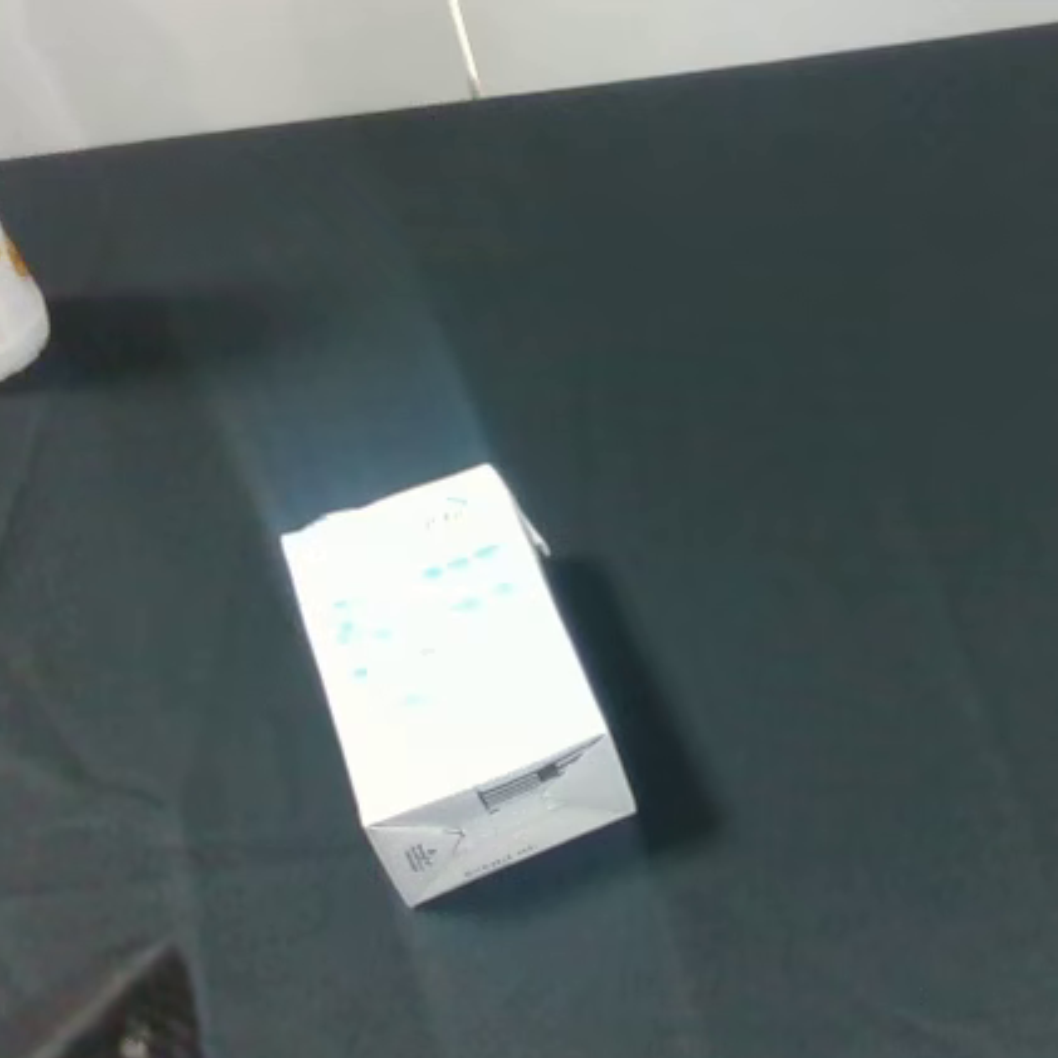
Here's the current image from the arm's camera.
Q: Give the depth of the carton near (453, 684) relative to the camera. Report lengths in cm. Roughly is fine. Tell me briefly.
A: The carton near (453, 684) sits 38 cm from the camera.
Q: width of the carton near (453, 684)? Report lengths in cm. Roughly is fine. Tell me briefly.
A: The carton near (453, 684) measures 6 cm across.
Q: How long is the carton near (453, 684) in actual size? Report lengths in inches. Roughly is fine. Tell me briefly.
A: Along its longest axis, the carton near (453, 684) measures 4 in.
